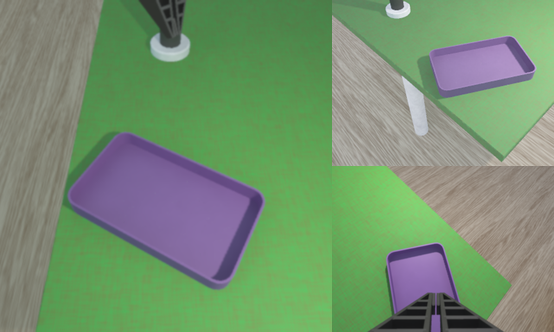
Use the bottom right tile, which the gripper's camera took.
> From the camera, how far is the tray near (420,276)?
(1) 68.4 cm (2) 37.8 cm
(2) 37.8 cm
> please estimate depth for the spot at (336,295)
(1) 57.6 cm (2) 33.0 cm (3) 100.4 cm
(2) 33.0 cm
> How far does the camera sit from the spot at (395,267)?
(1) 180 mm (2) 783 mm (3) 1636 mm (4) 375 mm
(4) 375 mm
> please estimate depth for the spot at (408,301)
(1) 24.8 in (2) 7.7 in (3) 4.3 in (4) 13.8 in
(4) 13.8 in
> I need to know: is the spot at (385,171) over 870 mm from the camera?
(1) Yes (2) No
(2) No
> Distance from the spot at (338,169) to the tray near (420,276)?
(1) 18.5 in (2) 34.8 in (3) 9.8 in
(1) 18.5 in
